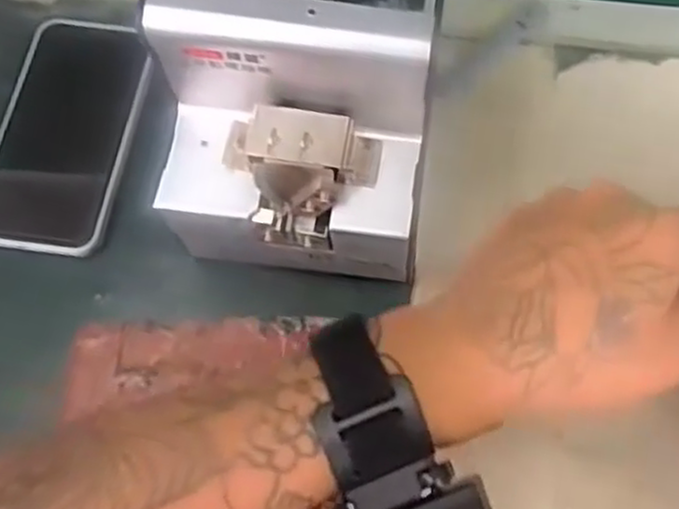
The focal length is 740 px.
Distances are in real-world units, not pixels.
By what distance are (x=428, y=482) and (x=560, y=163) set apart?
9.25 inches

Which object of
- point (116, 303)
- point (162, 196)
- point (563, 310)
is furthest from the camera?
point (116, 303)

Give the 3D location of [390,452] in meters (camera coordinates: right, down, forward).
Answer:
(0.019, 0.067, 0.257)

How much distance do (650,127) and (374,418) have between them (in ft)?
0.940

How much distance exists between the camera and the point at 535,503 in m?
0.372

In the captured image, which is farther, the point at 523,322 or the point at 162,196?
the point at 162,196

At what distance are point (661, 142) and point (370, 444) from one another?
0.941 ft

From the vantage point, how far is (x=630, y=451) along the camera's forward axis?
37.1 centimetres

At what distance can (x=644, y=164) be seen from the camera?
426 millimetres

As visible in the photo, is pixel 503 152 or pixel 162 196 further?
pixel 503 152

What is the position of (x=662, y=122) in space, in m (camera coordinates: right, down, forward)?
(0.200, -0.081, 0.430)

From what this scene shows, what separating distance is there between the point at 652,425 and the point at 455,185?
0.557ft

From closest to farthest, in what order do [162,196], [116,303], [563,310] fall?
[563,310], [162,196], [116,303]

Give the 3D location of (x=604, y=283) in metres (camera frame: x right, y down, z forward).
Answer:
(0.097, 0.010, 0.261)

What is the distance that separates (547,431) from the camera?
1.241 feet

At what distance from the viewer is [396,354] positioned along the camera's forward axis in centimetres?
26.9

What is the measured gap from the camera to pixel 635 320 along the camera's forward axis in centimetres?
25.9

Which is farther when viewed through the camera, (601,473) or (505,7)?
(505,7)

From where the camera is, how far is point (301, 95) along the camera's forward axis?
35.8cm

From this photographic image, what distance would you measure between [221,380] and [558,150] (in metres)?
0.260

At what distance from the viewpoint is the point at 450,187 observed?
16.99 inches

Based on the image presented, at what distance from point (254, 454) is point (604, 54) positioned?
332mm

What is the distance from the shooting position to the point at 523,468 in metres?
0.376
